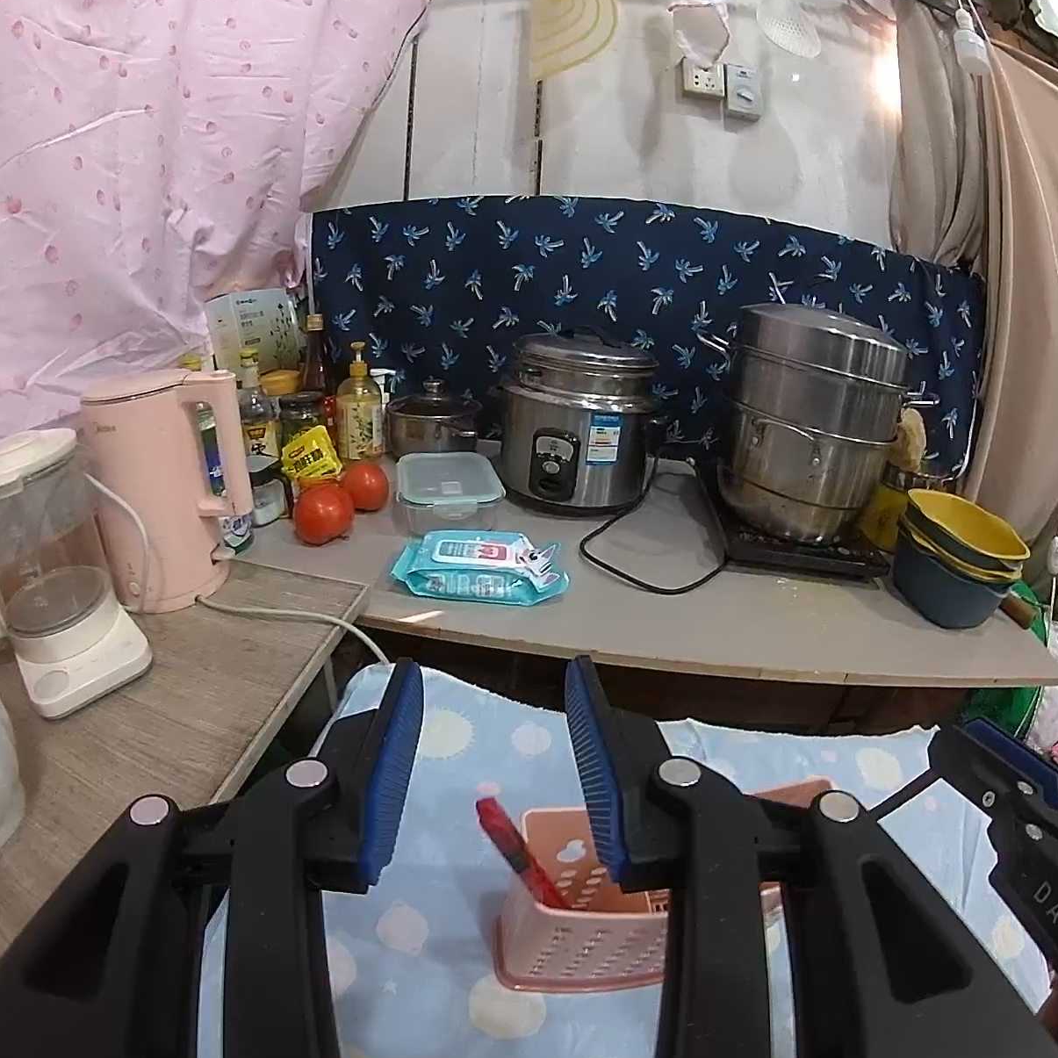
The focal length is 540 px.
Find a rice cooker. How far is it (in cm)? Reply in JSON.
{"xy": [580, 405], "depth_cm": 74.8}
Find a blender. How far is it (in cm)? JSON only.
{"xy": [49, 488], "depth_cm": 35.0}
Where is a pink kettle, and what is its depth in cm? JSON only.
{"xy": [137, 421], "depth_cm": 43.0}
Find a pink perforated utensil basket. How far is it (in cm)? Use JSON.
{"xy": [605, 944], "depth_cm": 20.6}
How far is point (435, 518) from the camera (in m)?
0.719
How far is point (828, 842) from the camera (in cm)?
5.6
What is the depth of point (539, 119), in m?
0.889
